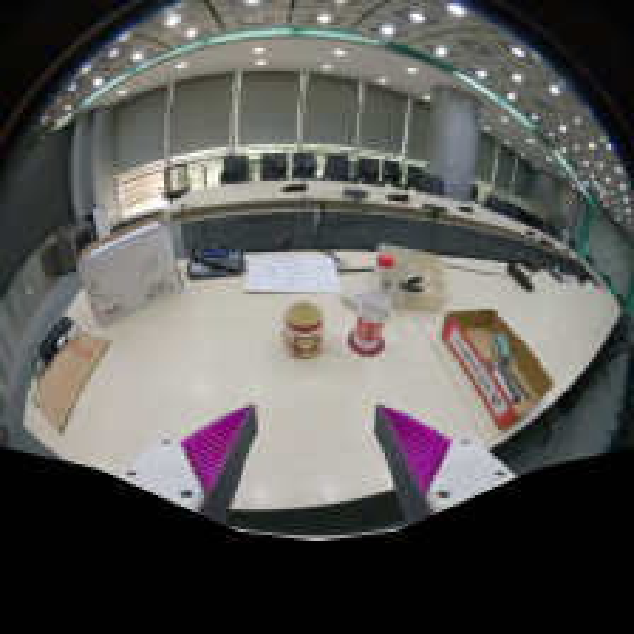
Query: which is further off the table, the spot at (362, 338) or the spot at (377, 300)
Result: The spot at (377, 300)
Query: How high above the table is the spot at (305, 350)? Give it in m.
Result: 0.030 m
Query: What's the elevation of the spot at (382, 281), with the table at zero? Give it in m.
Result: 0.181 m
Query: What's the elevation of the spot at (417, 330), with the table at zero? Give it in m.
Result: 0.000 m
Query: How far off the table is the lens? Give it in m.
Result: 0.412 m
